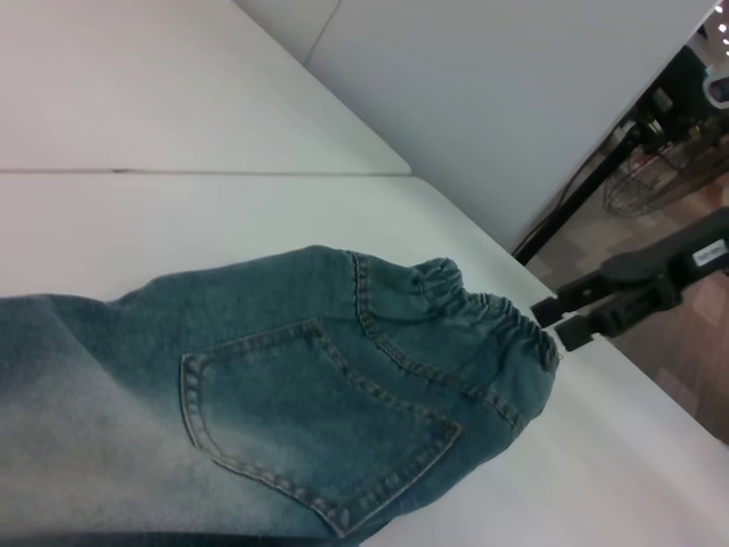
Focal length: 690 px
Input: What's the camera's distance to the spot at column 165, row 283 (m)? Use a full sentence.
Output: The depth at the spot at column 165, row 283 is 0.365 metres.
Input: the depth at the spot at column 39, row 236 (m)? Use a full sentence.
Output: From the look of it, the spot at column 39, row 236 is 0.368 metres from the camera.
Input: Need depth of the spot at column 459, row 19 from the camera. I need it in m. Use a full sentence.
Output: Seen from the camera, the spot at column 459, row 19 lies at a depth of 0.827 metres.
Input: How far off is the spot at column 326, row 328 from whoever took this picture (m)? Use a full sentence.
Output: Seen from the camera, the spot at column 326, row 328 lies at a depth of 0.415 metres.
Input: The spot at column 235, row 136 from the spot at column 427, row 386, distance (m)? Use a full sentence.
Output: The distance separating the spot at column 235, row 136 and the spot at column 427, row 386 is roughly 0.313 metres.
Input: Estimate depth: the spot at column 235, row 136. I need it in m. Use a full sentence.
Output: The spot at column 235, row 136 sits 0.619 metres from the camera.
